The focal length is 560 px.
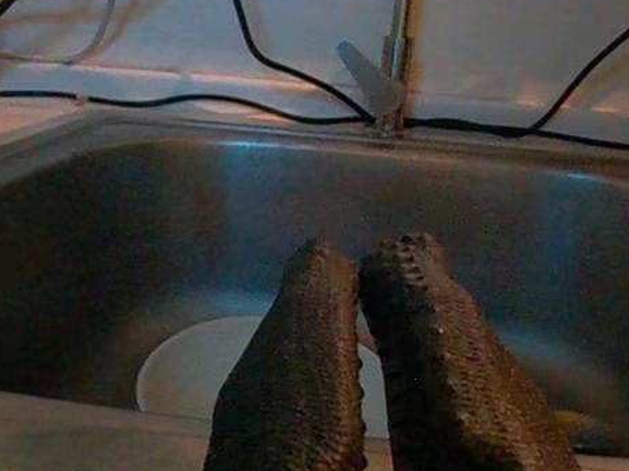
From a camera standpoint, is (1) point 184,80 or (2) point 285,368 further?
(1) point 184,80

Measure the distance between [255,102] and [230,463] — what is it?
0.506 meters

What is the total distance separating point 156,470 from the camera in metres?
0.120

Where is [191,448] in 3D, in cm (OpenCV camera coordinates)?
(-2.8, 4.8, 12.7)

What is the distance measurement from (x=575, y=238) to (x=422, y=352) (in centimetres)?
43.8

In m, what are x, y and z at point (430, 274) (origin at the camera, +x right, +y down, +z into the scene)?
(0.017, 0.006, 0.081)

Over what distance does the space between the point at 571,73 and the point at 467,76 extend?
0.100 m

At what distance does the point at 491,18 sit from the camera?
20.12 inches

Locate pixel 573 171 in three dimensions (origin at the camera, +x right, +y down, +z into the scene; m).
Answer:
(0.216, -0.053, 0.456)

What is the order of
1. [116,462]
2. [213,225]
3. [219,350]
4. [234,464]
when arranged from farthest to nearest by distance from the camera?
[213,225]
[219,350]
[116,462]
[234,464]

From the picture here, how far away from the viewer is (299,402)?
62mm

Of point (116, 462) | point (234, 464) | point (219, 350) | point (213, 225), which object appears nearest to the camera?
point (234, 464)

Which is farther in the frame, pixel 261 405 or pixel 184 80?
pixel 184 80

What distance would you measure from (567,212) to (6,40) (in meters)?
0.546

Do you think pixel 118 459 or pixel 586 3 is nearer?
pixel 118 459

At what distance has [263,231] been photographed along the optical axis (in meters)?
0.487

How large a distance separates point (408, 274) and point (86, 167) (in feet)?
1.208

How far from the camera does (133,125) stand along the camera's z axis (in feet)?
1.551

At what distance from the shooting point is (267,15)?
20.09 inches

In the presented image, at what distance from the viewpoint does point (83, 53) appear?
1.792ft

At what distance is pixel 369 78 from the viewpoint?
467 mm

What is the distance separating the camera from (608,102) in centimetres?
54.1

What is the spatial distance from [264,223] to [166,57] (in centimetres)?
20.4
